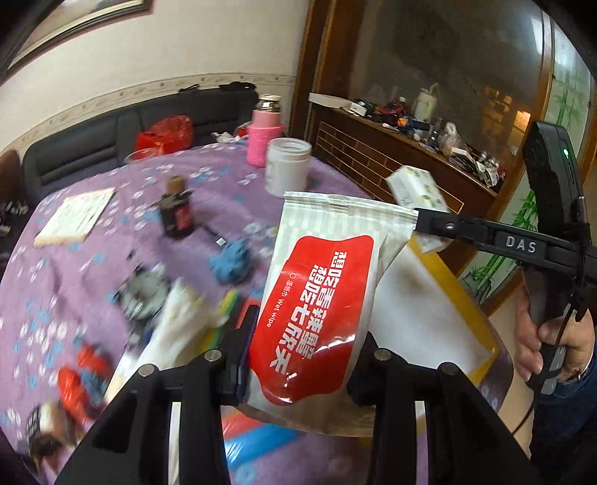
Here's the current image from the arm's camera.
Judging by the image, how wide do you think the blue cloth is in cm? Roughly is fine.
5 cm

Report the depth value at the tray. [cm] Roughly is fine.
26 cm

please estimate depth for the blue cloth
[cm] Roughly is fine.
27 cm

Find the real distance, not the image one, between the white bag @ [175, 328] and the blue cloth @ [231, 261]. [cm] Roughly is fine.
13 cm

